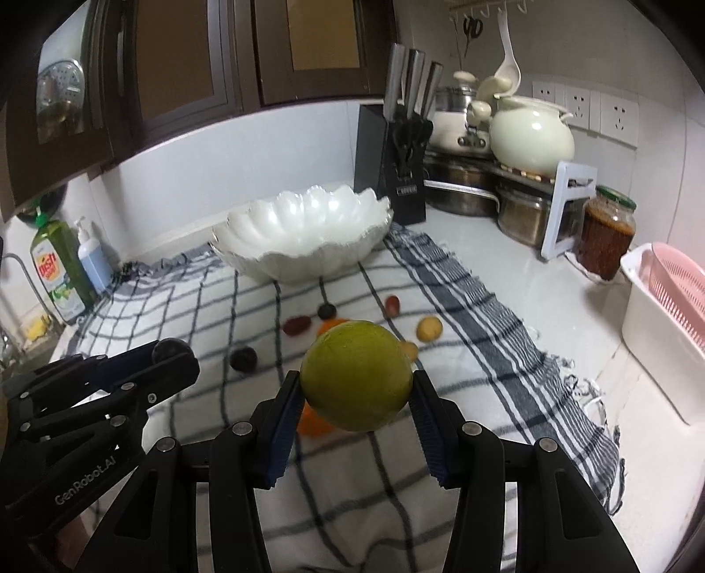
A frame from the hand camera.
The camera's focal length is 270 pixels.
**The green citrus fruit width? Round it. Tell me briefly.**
About 2 in, judging by the image.

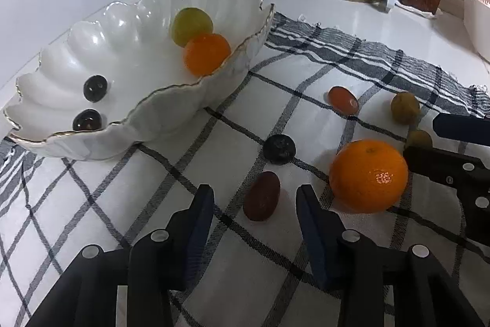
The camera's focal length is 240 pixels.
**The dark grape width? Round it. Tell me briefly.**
About 1 in, judging by the image.

